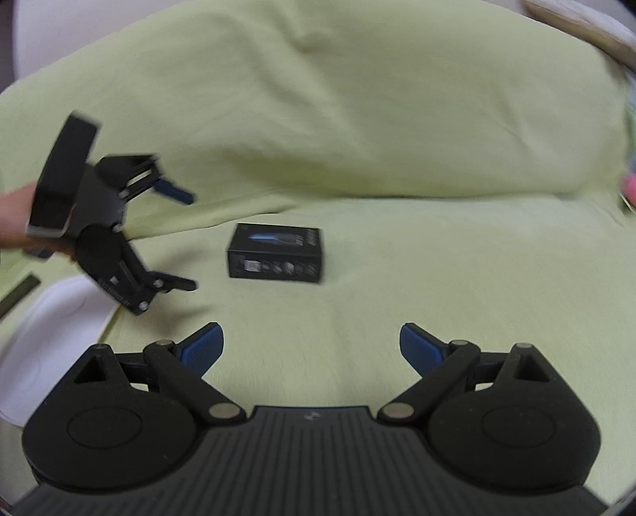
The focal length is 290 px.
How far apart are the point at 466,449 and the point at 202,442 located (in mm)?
50

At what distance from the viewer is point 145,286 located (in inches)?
9.46

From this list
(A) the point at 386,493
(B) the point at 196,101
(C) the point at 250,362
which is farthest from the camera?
(B) the point at 196,101

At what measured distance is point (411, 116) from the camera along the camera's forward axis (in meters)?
0.419

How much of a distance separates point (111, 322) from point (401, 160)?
19.06 inches

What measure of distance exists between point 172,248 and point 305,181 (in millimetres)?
232

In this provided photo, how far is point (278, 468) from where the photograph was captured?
0.135ft

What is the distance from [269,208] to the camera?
462 mm

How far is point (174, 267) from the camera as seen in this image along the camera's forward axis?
0.378 metres

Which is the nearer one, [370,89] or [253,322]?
[253,322]

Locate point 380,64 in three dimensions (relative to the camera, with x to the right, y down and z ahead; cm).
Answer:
(10.8, -29.2, 37.6)

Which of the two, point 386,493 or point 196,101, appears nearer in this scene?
point 386,493

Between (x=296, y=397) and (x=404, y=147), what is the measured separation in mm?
401

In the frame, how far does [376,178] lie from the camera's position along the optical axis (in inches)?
18.25

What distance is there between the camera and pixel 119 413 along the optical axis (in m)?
0.048

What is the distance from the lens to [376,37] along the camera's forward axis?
355 mm

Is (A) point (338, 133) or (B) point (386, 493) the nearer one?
(B) point (386, 493)

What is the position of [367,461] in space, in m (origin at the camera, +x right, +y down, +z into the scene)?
(0.010, 0.036, 0.043)

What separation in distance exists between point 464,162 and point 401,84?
7.10 inches

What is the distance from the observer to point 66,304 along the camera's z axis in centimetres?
33.8

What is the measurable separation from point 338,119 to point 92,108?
1.351 feet

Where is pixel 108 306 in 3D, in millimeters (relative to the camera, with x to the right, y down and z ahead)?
(-267, 66, 328)

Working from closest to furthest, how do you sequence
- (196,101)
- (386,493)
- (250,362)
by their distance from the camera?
(386,493)
(250,362)
(196,101)
